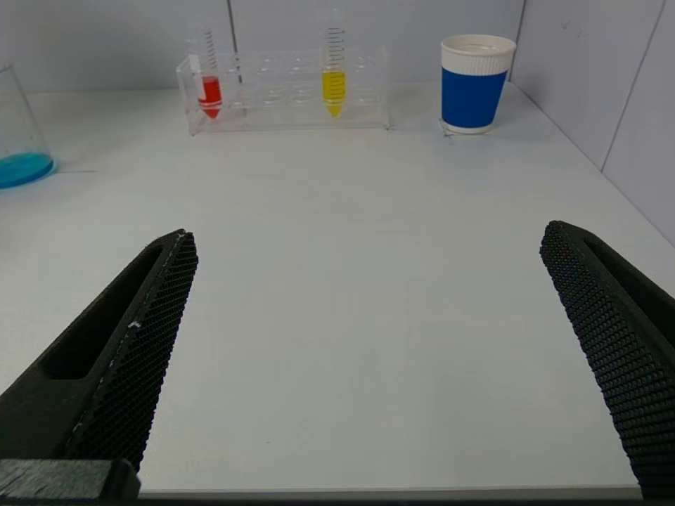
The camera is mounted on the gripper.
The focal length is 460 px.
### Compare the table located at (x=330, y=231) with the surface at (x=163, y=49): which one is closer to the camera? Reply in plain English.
The table located at (x=330, y=231), I think.

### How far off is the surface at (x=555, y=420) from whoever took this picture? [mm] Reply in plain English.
237 mm or so.

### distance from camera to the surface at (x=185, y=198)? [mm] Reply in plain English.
Roughly 427 mm.

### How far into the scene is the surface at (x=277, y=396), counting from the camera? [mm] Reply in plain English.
252 mm or so.

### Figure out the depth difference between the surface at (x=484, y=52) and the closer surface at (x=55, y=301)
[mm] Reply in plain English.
145 mm, approximately.

